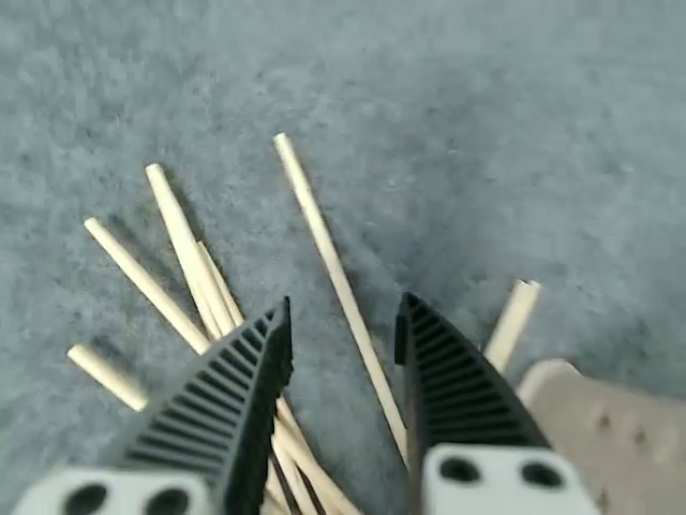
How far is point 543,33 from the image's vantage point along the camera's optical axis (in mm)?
244

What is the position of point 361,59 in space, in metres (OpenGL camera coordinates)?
(0.009, 0.089, -0.216)

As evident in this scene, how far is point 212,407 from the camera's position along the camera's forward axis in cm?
9.1

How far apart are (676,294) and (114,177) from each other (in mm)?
285

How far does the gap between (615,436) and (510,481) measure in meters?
0.149

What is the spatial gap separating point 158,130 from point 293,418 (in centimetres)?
12.9

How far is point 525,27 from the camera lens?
241mm

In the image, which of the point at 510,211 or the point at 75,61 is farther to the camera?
the point at 510,211

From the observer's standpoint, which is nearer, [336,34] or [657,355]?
[336,34]

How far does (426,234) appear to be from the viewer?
22.3 centimetres

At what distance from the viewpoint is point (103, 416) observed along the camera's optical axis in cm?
18.4

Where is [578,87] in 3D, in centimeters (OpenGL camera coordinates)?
(12.1, 8.8, -24.9)

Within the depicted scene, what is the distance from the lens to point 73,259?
18.2 cm

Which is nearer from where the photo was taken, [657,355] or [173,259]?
[173,259]

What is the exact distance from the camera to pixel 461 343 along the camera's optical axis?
0.107 m

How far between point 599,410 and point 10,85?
264 mm

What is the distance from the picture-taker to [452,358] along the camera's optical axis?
102 millimetres
